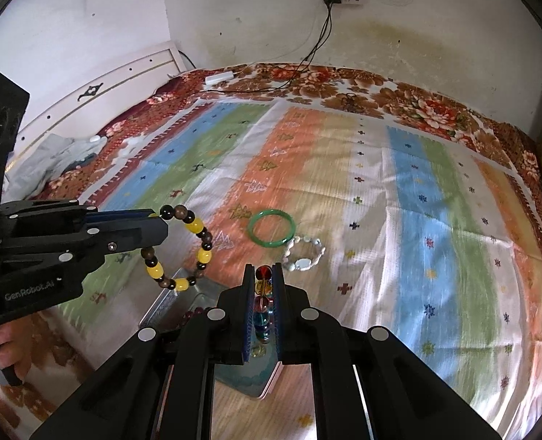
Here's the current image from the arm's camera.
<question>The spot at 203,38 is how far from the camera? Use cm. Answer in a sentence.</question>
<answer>The spot at 203,38 appears at a camera distance of 89.7 cm.</answer>
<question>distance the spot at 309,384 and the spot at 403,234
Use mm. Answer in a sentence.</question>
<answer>The 3D distance between the spot at 309,384 and the spot at 403,234 comes to 266 mm.</answer>
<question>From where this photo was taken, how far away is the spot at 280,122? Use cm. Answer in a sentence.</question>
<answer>The range from the camera to the spot at 280,122 is 60.0 cm.</answer>
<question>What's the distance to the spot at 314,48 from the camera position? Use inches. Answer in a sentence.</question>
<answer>The distance from the camera to the spot at 314,48 is 30.9 in.</answer>
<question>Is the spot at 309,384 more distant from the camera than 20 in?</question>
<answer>nope</answer>
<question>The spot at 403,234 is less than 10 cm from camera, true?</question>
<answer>nope</answer>
